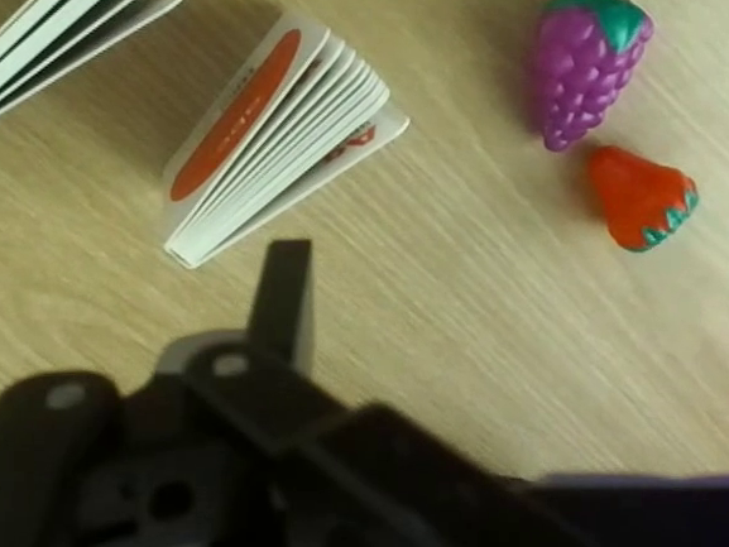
the purple grapes at [585, 67] to the red strawberry at [637, 196] dist:
7.4 cm
gripper opening for the red strawberry:
5.2 cm
the purple grapes camera depth:
39.2 cm
